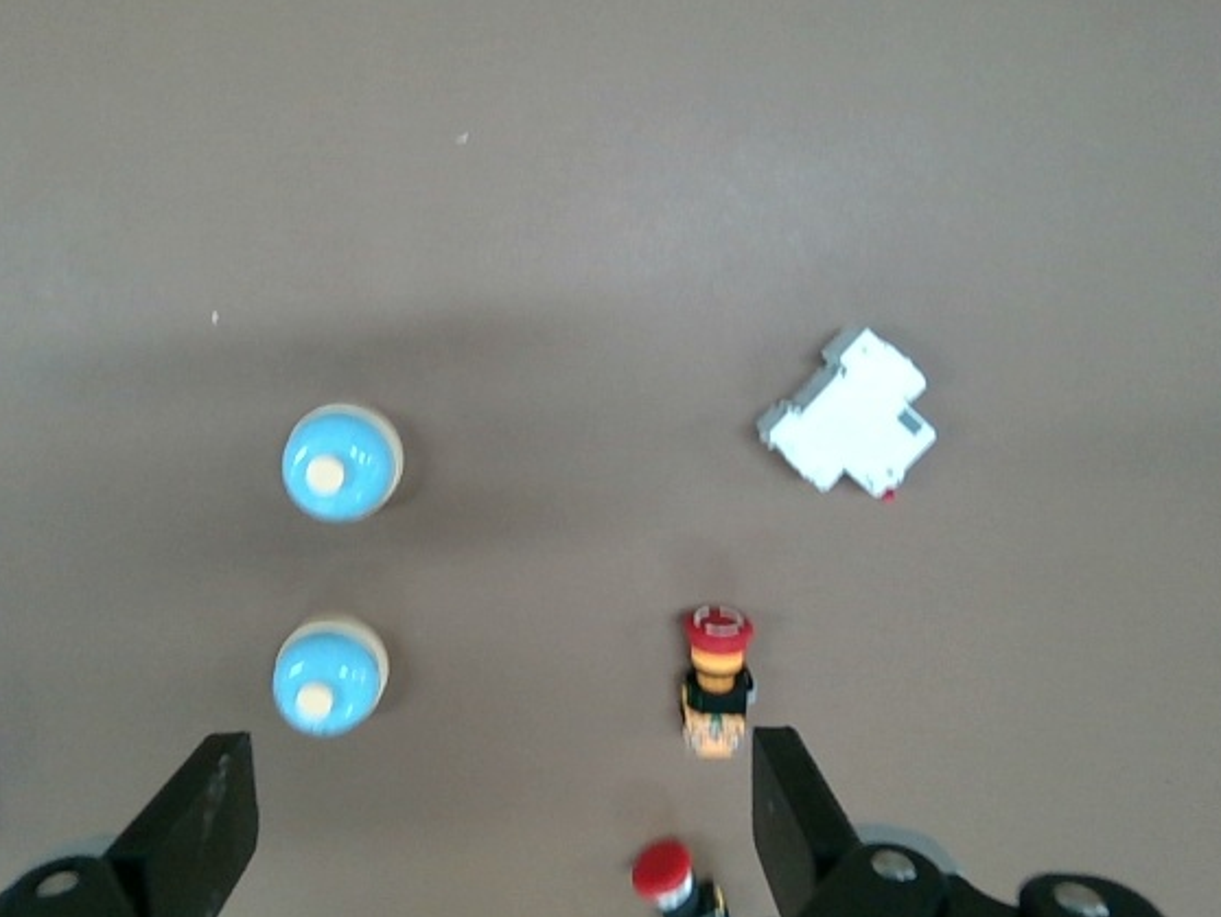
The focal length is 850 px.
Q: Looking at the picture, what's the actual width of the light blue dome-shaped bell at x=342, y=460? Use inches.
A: 2.4
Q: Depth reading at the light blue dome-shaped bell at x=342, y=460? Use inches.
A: 17.1
